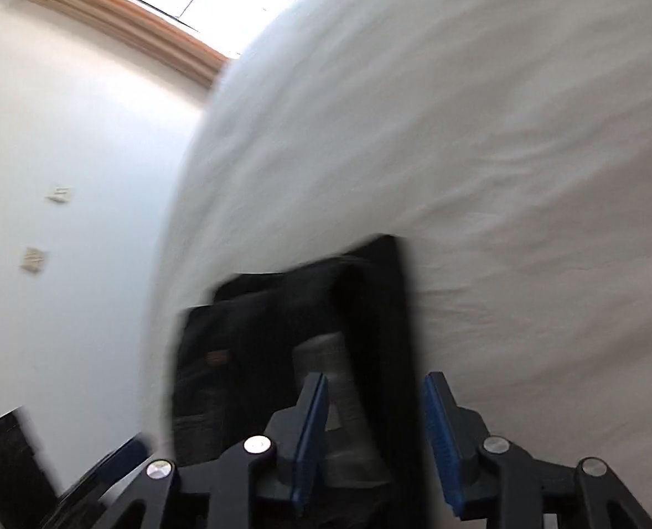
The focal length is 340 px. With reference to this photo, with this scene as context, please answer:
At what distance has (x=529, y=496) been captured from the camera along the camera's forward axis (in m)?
0.052

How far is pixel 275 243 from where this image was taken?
35.5 centimetres

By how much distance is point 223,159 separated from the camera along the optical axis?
58.7cm

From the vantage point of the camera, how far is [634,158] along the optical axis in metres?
0.131

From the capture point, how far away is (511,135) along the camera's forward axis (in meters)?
0.199

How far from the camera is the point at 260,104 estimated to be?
1.870ft

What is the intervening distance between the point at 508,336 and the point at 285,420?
0.408ft

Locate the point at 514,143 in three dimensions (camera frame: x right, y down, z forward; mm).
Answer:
(123, -85, 195)

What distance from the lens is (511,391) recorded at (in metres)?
0.145

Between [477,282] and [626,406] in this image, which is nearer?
[626,406]

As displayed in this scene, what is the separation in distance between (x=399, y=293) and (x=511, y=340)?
0.257ft

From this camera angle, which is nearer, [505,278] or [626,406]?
[626,406]

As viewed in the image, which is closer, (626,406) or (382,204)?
(626,406)

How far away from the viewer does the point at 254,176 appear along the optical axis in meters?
0.456

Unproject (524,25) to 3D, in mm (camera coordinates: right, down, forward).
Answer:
(173, -234, 225)

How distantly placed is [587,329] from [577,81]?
18.0 centimetres

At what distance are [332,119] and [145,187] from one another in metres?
1.518

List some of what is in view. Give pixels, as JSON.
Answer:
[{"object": "pants", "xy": [272, 352]}]
